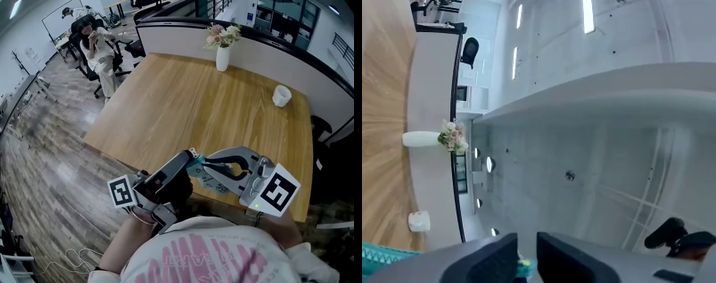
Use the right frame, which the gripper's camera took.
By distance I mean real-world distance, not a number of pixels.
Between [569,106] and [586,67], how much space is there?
6.243 feet

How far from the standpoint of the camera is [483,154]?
6.42m

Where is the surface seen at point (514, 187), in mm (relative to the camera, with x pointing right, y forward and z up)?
(-986, 5025, -1792)

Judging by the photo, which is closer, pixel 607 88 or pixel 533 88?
pixel 607 88

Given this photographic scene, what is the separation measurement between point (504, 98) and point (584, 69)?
320.4cm

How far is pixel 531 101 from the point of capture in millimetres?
2222

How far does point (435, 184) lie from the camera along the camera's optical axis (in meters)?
0.61

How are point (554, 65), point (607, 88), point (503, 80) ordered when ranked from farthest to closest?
point (503, 80) → point (554, 65) → point (607, 88)

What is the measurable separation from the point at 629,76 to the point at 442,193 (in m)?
1.60

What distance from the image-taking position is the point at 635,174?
2047 mm

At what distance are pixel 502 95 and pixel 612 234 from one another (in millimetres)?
5652

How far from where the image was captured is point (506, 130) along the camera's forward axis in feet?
18.10

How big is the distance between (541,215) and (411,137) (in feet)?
13.53

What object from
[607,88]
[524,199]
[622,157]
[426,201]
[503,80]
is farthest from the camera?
[503,80]

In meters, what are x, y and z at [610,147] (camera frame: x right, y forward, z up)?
(1.409, 2.528, -0.088)

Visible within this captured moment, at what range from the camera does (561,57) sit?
11.925 feet

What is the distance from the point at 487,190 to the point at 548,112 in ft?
20.24

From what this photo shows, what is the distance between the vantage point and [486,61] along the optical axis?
4.78m

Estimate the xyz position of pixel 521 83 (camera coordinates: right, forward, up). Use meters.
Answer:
(-0.610, 4.742, 2.096)

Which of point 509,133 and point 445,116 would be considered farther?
point 509,133

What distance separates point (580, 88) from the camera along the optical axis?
4.641 feet

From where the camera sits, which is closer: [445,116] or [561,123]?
[445,116]

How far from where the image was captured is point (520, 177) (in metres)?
4.76
